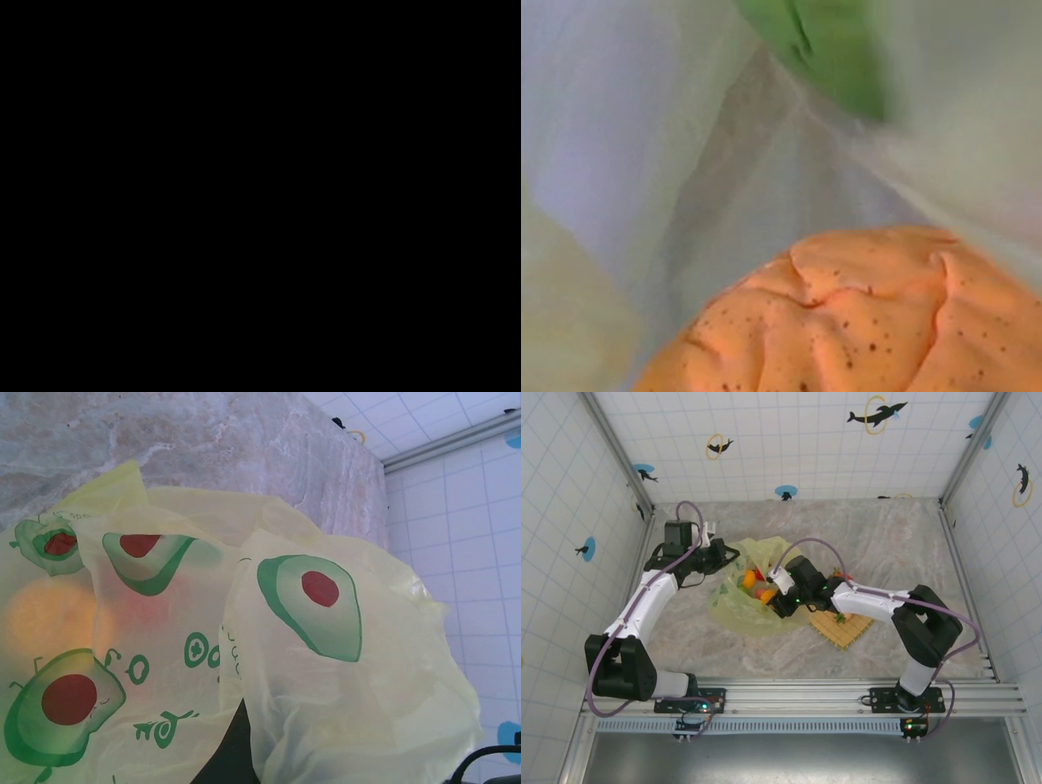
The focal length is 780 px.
### please estimate depth for the spot at (741,234)
Report lengths in m.
About 0.217 meters.

### how much farther is the spot at (1019,136) compared to the spot at (841,321)
Report lengths in m.
Something like 0.110 meters.

### How far is the spot at (835,321) located from the spot at (949,66), in m?
Looks like 0.138 meters.

### How far from the camera would you say the spot at (967,307) is, in m?
About 0.087 meters.

### Measure how far the spot at (1019,136) and the spot at (841,321) are from each other. Report lengths in m.
It's about 0.127 meters.

### Which would the camera see as farther away: the spot at (702,171) or the spot at (835,321)?
Farther: the spot at (702,171)

